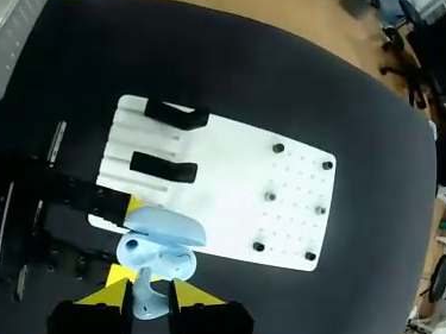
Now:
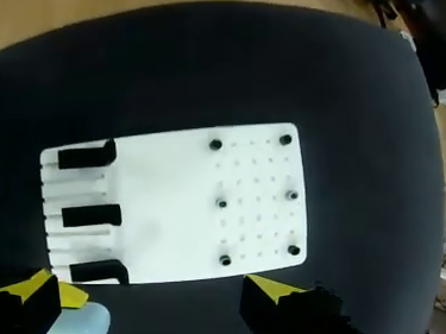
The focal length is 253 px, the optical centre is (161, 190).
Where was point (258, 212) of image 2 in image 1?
[292, 215]
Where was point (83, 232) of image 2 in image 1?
[140, 182]
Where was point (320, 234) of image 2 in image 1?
[331, 252]
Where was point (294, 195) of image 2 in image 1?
[322, 211]
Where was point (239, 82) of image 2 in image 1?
[305, 108]
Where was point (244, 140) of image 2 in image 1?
[297, 154]
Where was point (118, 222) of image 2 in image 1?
[190, 181]
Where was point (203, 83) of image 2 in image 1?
[279, 97]
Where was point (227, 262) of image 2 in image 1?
[260, 248]
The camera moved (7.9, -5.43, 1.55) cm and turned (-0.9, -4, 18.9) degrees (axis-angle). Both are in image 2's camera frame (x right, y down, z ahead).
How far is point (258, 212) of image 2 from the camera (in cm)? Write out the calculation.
Match in image 1: (292, 215)
Lens distortion: too large to triangulate
Estimated depth: about 25.2 cm
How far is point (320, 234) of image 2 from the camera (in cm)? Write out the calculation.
Match in image 1: (331, 252)
Lens distortion: too large to triangulate
Estimated depth: about 25.0 cm
